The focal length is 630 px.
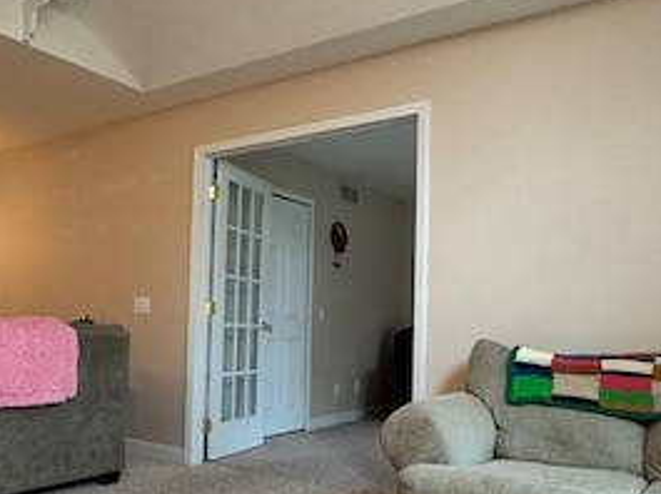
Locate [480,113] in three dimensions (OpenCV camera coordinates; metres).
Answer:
(0.70, -0.63, 3.26)

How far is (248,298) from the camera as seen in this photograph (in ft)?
15.5

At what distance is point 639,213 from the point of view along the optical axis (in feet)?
9.32

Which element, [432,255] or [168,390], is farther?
[168,390]

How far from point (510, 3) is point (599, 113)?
2.09ft

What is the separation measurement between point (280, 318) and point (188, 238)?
143 centimetres

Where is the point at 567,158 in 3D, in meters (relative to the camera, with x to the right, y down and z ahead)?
(1.04, -0.37, 3.02)

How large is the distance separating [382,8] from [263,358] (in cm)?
285

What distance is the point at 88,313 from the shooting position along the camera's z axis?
15.1ft

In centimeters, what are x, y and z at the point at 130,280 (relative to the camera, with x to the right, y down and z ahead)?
(-146, 26, 442)

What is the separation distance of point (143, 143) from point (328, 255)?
7.40 feet

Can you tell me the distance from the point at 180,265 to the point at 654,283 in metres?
2.74

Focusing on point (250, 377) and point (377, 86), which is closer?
point (377, 86)

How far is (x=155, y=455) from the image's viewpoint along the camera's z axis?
4.11m

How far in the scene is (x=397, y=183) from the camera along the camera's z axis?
6754mm

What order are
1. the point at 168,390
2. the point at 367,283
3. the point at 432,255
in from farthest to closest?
the point at 367,283
the point at 168,390
the point at 432,255

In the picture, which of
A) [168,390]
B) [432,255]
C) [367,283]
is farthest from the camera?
[367,283]

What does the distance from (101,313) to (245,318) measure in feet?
3.54

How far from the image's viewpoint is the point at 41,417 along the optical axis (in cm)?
300

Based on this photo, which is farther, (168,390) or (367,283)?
(367,283)

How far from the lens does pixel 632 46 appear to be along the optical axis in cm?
296

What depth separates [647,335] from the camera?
109 inches

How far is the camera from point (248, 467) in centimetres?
396
